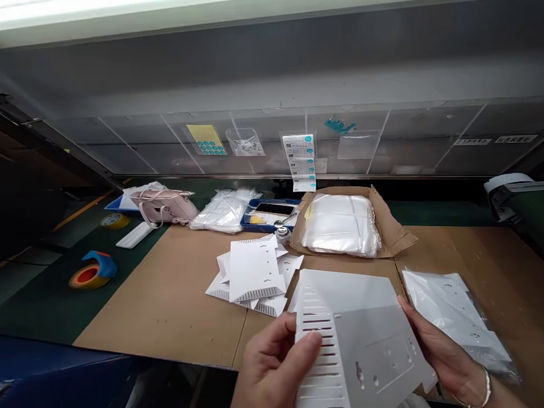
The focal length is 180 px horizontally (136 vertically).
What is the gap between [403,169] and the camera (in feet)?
1.93

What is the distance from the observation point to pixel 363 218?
61.8cm

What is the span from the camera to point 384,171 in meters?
0.62

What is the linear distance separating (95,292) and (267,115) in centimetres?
95.1

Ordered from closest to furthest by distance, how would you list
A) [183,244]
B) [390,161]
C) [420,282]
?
[420,282], [390,161], [183,244]

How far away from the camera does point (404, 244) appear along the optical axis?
1.591 ft

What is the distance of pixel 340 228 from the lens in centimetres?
60.0

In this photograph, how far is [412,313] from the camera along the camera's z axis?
23.7 centimetres

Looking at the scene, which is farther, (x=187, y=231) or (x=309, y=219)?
(x=187, y=231)

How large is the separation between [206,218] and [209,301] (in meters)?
0.40

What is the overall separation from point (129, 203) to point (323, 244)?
0.98 metres

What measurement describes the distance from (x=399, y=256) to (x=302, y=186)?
47.8 centimetres

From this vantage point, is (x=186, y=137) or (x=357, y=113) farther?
(x=186, y=137)

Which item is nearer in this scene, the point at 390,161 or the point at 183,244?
the point at 390,161

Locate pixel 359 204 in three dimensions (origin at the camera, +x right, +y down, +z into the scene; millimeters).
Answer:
(346, 4, 673)

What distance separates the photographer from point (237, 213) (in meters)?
0.76

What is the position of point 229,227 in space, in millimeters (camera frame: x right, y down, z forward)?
(-163, 124, 741)

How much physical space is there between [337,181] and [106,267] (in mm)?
1080

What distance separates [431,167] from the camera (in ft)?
1.82

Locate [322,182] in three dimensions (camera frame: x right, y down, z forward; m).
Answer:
(0.270, -0.153, 0.936)

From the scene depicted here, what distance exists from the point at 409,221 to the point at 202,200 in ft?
3.24

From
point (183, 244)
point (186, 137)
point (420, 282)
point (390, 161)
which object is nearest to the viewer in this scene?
point (420, 282)

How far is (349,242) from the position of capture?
0.55m
